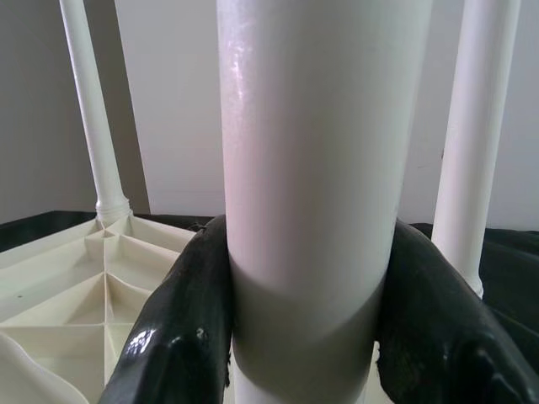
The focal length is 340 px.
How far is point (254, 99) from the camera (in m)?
0.058
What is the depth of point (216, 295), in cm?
6.3
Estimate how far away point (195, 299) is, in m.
0.060
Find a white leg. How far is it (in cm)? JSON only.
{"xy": [321, 73], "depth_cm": 5.4}
